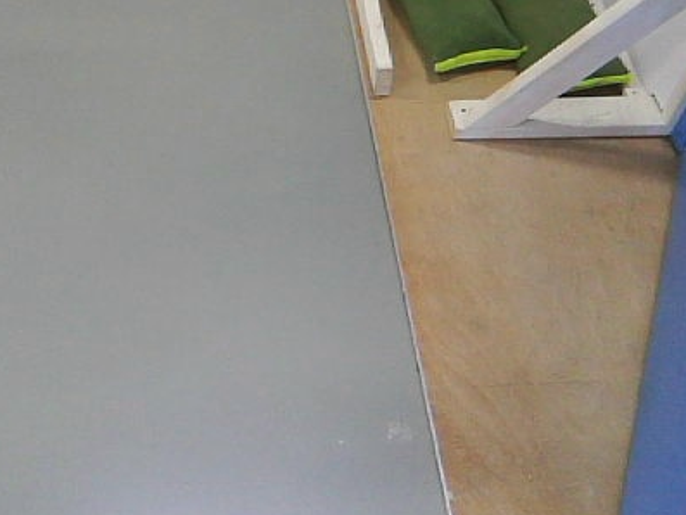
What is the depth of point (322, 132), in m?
1.709
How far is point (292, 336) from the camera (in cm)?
142.7
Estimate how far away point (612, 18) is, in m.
1.468
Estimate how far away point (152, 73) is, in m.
1.838
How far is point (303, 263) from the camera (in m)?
1.519
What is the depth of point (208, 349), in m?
1.417
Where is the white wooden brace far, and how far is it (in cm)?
(541, 113), 166.5 cm
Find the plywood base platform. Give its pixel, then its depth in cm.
(531, 270), 149.8 cm
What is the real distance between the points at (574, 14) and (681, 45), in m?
0.295
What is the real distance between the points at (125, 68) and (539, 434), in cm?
108.8
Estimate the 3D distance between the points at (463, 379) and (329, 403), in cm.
22.2
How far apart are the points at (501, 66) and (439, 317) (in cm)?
63.0
